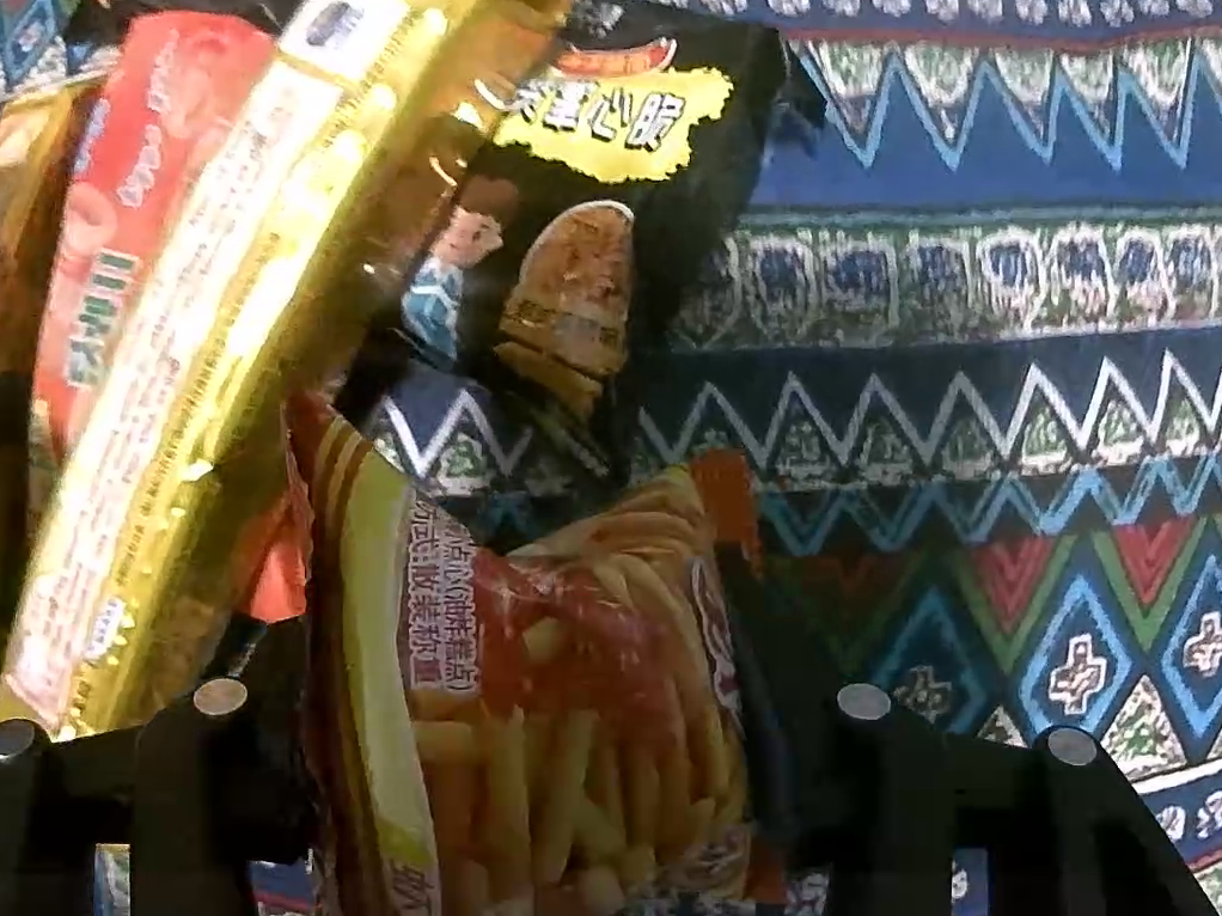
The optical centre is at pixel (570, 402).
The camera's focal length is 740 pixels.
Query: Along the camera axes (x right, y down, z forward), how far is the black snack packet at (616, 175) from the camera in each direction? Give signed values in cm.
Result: [1.3, -3.5, 12.5]
